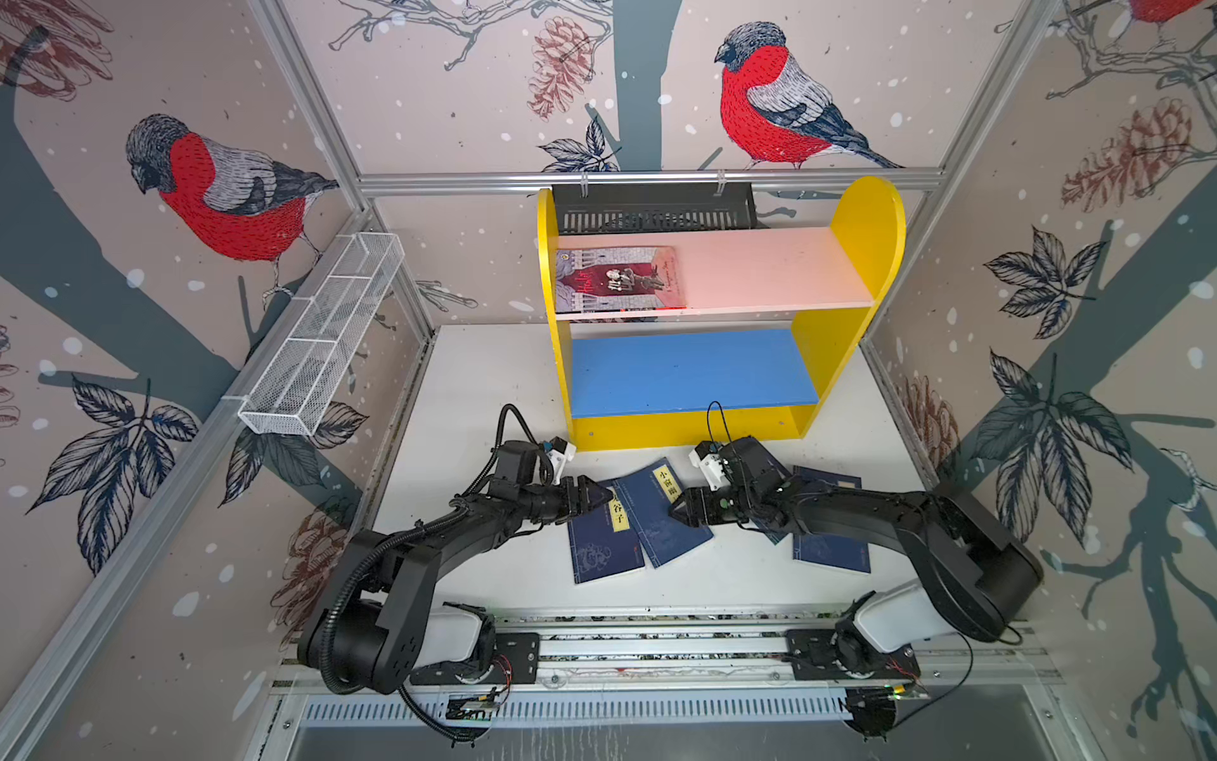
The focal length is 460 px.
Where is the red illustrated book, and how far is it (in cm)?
(589, 279), 72.1 cm
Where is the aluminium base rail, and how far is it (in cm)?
(463, 658), 62.6 cm
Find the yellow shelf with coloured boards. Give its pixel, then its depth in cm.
(770, 318), 125.6 cm
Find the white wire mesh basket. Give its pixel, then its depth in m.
(344, 295), 0.857 m
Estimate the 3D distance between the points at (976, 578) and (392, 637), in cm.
55.3
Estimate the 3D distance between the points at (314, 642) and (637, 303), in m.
0.533
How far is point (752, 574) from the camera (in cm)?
83.1
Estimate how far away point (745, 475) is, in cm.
71.4
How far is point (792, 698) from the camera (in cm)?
71.1
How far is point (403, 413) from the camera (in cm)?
111.8
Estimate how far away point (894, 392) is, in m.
1.148
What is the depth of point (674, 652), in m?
0.762
